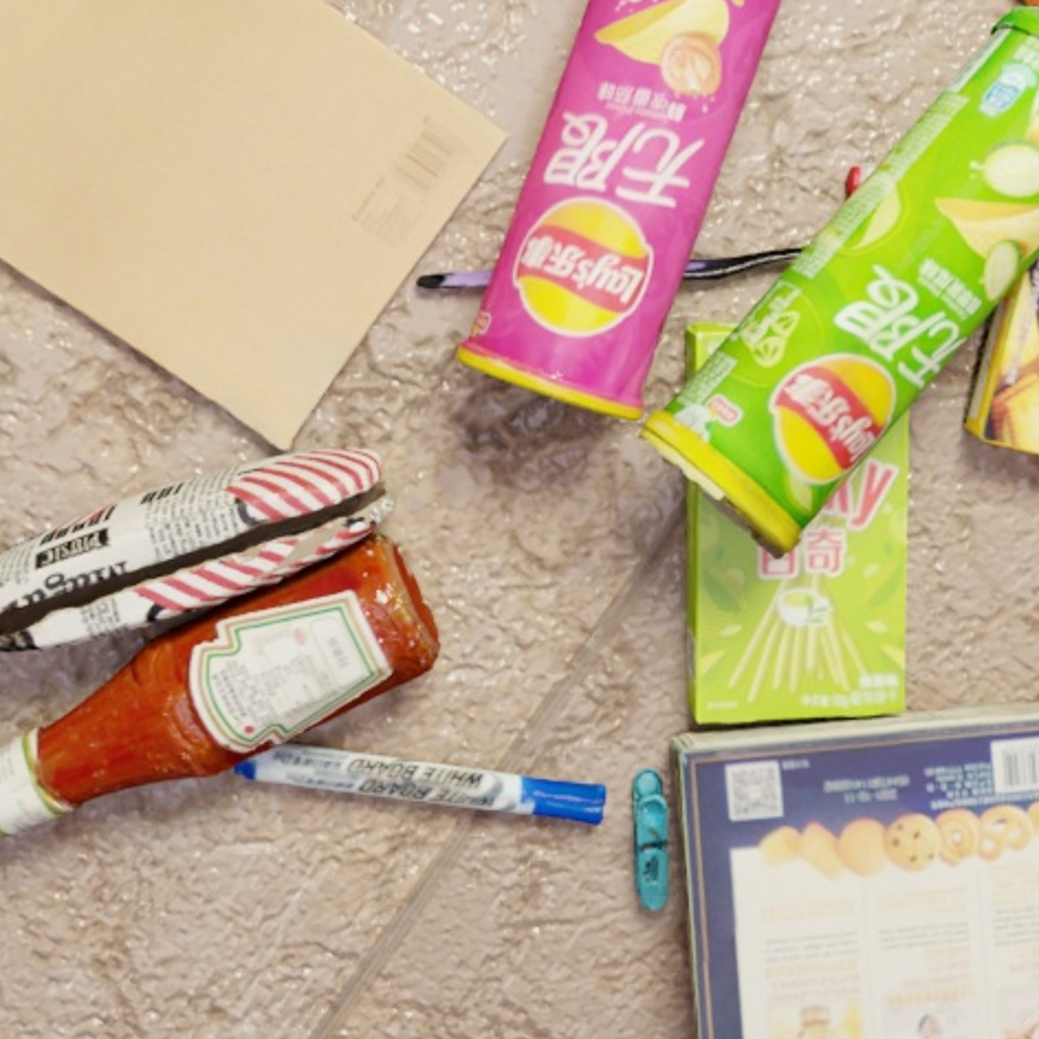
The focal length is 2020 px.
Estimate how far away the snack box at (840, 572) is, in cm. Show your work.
Endpoints: (898, 421), (898, 714)
Actual span ≈ 11.5 cm
Span in the image = 714 − 421 = 293 px
Distance from the camera = focal length × actual span ÷ span in the image = 2020 × 11.5 ÷ 293 = 79.3 cm
